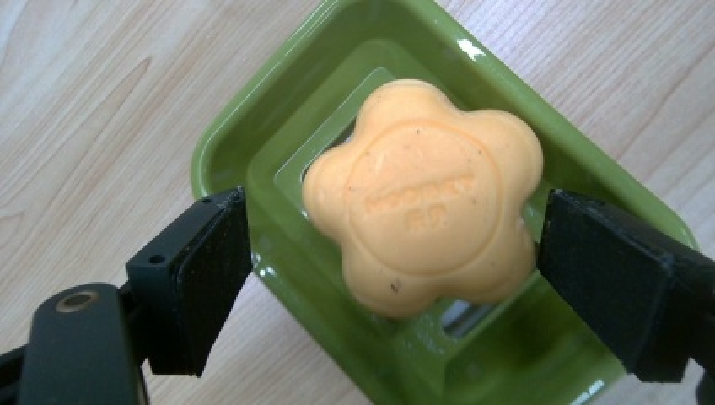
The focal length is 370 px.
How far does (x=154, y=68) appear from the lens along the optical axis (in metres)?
0.152

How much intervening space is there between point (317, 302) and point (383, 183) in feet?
0.155

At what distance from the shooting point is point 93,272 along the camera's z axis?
0.157 meters

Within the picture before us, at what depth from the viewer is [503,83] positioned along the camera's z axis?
9.6 cm

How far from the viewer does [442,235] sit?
0.248 ft

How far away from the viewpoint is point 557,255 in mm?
86

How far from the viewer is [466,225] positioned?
0.246 feet

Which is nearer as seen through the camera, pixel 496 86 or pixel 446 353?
pixel 496 86

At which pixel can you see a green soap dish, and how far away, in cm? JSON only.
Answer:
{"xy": [228, 144], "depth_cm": 11.0}

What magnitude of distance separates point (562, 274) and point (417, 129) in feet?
0.157

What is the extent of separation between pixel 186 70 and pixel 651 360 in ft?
0.559

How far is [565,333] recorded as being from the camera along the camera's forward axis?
103 mm

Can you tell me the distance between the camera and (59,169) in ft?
0.527

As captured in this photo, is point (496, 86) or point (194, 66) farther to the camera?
point (194, 66)

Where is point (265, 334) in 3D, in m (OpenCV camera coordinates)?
(-0.036, 0.052, 0.143)

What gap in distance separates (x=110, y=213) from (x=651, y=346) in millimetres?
185

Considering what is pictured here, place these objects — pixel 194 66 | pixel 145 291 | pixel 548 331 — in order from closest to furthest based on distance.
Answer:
pixel 145 291
pixel 548 331
pixel 194 66

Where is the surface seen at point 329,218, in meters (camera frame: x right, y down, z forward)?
(-0.006, 0.003, 0.080)

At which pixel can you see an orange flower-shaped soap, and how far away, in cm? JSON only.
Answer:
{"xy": [427, 194], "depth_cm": 7.6}
